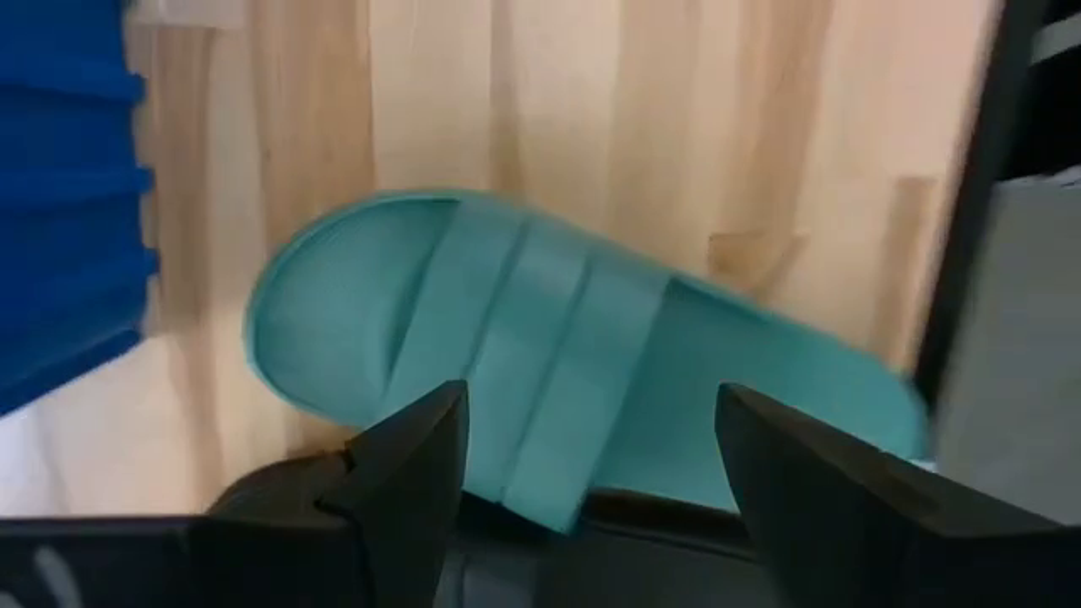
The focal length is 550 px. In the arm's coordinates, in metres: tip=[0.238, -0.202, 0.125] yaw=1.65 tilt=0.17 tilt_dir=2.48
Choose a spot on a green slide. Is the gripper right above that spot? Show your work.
Green slide: pixel (436, 286)
Where the gripper would land: (550, 317)
Gap right in the picture ~ -0.037 m
Gap up in the picture ~ 0.010 m
Picture right, in the arm's axes = (cos(yaw), sin(yaw)) = (cos(1.65), sin(1.65)) = (-0.079, 0.997)
Picture up, in the arm's axes = (-sin(yaw), cos(yaw)) = (-0.997, -0.079)
Move = gap right * picture right + gap up * picture up = -0.037 * (-0.079, 0.997) + 0.010 * (-0.997, -0.079) = (-0.007, -0.038) m
Goal = tip + move = (0.238, -0.202) + (-0.007, -0.038) = (0.231, -0.240) m
Distance to move = sqrt((-0.007)**2 + (-0.038)**2) = 0.039 m
Lined up (within 0.02 m)? 0.039 >= 0.02, so no
